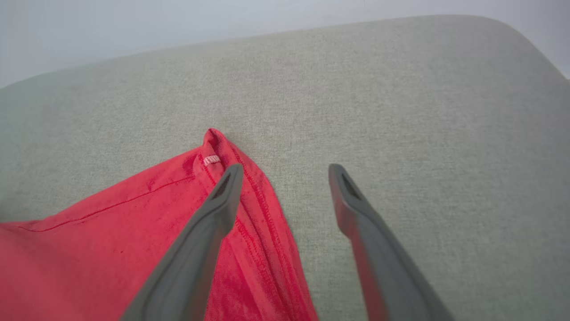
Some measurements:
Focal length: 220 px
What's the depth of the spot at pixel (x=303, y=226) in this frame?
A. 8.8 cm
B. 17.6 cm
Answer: B.
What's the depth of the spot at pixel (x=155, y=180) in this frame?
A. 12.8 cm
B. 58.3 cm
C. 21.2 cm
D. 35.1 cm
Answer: C.
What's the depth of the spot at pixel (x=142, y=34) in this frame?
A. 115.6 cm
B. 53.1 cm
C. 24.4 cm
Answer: B.
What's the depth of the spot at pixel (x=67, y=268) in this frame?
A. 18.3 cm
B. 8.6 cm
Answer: A.
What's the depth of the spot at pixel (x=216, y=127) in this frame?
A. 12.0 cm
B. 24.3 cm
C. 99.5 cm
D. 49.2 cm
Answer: B.
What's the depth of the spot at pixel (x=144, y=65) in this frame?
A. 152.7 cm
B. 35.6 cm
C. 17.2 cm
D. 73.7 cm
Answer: B.
